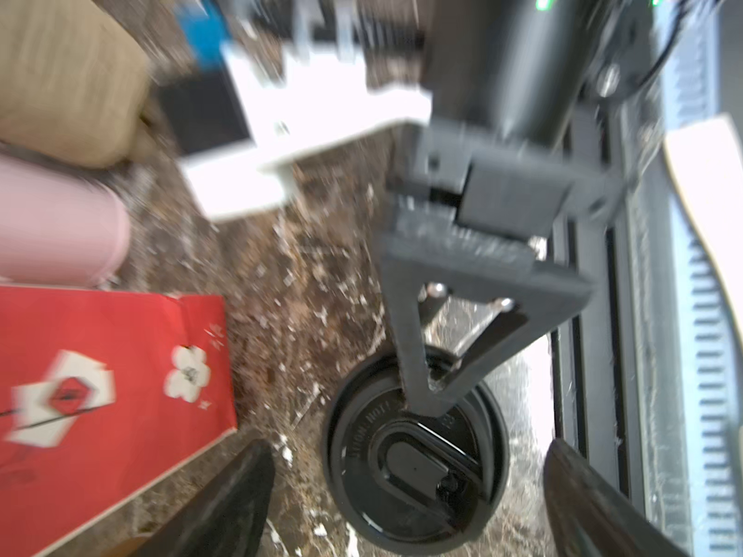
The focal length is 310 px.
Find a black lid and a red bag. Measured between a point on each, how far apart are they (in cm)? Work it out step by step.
Black lid: at (417, 482), depth ≈ 13.2 cm
Red bag: at (87, 385), depth ≈ 15.5 cm
Offset in the image plane ≈ 16.6 cm
Depth offset = 15.5 - 13.2 = 2.3 cm
Total distance = √(offset in the image plane² + depth offset²) = √(16.6² + 2.3²) = 16.8 cm
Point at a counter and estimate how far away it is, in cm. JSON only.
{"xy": [294, 289], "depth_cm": 26.9}
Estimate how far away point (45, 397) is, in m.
0.139
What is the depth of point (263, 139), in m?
0.103
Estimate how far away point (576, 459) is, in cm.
8.3
